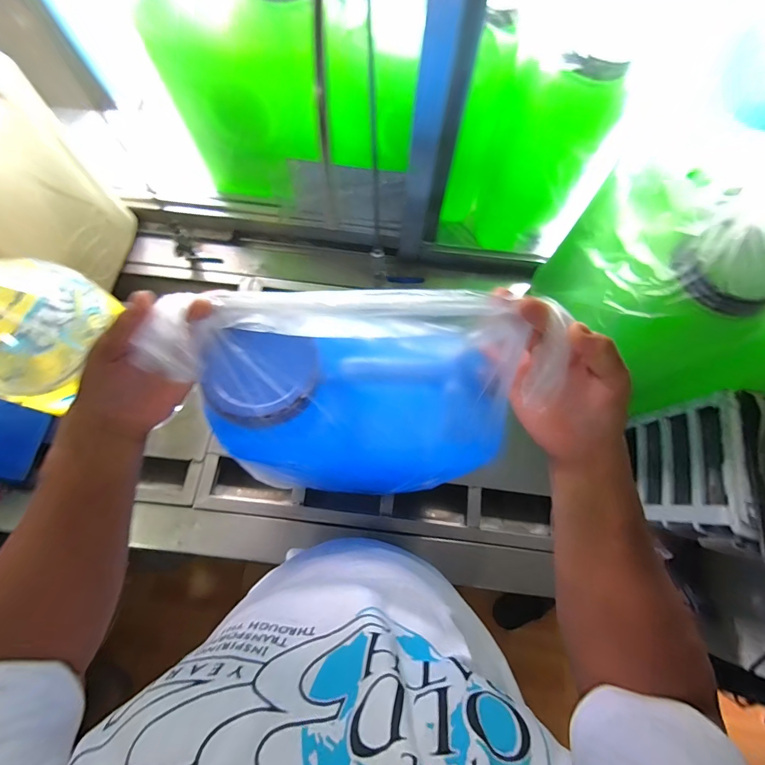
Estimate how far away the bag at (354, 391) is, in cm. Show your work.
Endpoints: (131, 343), (529, 343)
Real size ≈ 39.9 cm
Size in pixels = 529 − 131 = 398 px
Focal length ≈ 370 px
Distance from the camera = focal length × real size / size in pixels = 370 × 39.9 / 398 = 37.1 cm
